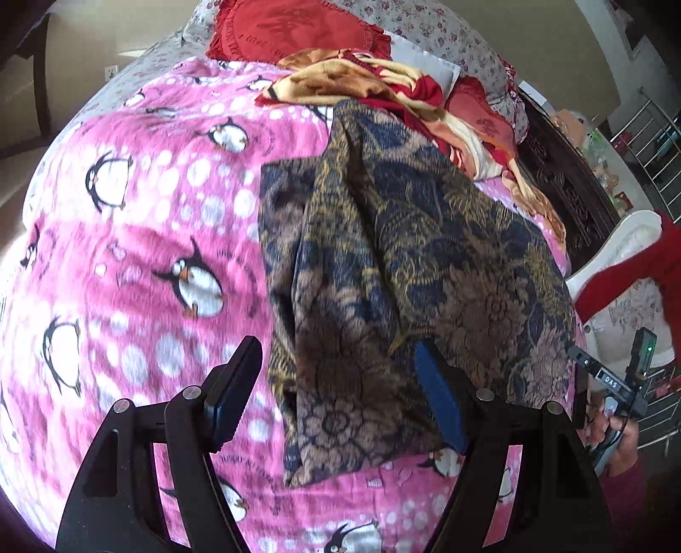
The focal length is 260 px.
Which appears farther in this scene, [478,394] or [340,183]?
[340,183]

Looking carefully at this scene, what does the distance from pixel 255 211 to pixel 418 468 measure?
24.4 centimetres

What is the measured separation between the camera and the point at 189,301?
5.66 inches

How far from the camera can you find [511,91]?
0.705m

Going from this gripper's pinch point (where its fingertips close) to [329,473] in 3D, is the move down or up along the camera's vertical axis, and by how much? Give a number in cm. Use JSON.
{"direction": "down", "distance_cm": 7.7}

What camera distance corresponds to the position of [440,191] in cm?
23.7

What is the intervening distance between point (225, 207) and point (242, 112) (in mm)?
128

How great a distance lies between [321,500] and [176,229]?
0.701 ft

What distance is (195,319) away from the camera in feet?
0.464

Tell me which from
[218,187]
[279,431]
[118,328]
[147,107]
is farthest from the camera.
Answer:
[147,107]

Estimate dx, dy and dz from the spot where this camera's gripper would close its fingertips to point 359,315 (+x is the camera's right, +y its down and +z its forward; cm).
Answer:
(1.5, -1.1, 3.5)

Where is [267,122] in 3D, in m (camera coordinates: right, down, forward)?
(-0.065, -0.147, 0.209)

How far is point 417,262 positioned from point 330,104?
190 millimetres

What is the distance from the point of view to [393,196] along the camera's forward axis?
0.205 m

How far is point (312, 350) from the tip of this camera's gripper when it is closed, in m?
0.024

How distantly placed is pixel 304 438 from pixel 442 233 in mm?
197

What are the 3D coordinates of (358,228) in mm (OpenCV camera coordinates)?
(15, -33, 173)

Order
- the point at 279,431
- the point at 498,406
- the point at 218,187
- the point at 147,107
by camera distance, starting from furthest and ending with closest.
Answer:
1. the point at 147,107
2. the point at 218,187
3. the point at 279,431
4. the point at 498,406

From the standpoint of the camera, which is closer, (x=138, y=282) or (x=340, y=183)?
(x=138, y=282)

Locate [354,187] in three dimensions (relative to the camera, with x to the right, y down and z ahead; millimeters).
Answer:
(13, -67, 184)

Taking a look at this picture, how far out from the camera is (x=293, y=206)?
0.170 meters

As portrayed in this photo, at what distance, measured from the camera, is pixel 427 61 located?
20.77 inches

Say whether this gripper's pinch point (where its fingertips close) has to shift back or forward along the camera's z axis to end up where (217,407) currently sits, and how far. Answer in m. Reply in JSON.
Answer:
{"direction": "back", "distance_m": 0.063}

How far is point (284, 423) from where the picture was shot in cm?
14.7

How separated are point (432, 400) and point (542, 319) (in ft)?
0.934

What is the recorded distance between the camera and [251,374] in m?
0.097
